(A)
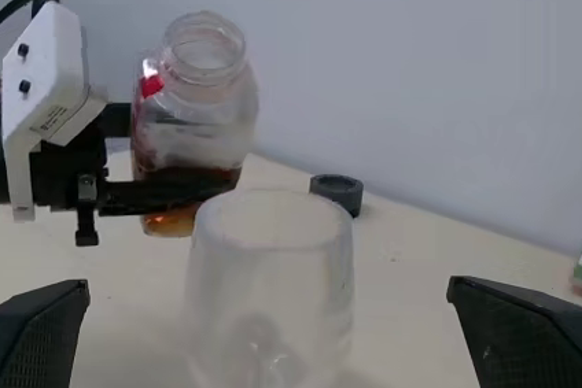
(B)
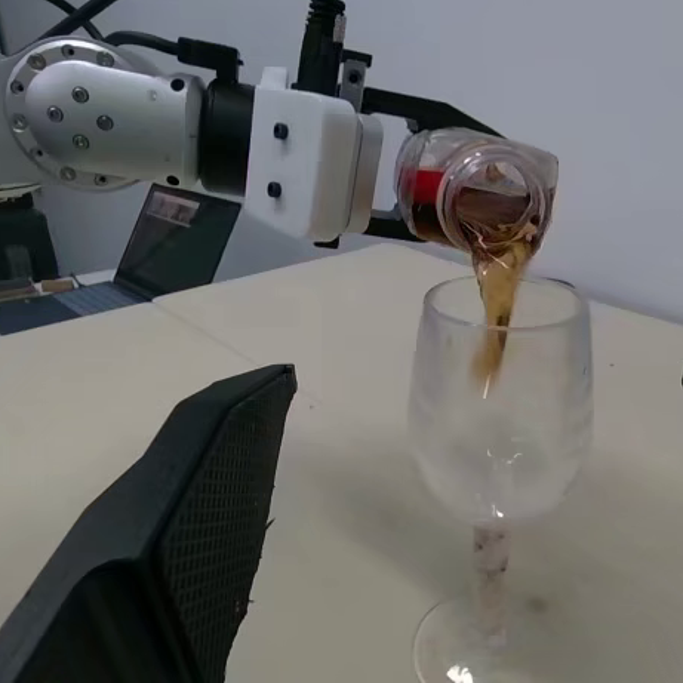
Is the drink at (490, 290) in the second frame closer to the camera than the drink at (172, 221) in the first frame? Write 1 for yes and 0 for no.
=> 1
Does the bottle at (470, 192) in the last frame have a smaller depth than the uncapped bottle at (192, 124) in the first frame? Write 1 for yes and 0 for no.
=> 1
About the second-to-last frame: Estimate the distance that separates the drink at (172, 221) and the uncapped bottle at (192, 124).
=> 6.0 cm.
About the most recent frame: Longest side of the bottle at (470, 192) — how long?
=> 6.3 cm.
